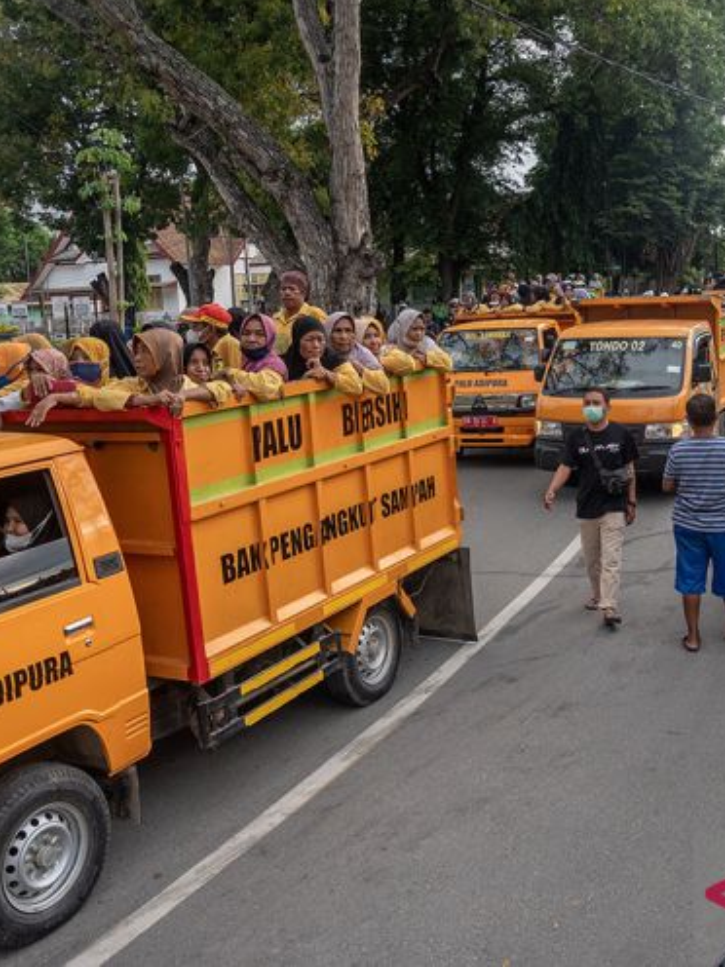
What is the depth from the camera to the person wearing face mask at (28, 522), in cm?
440.6
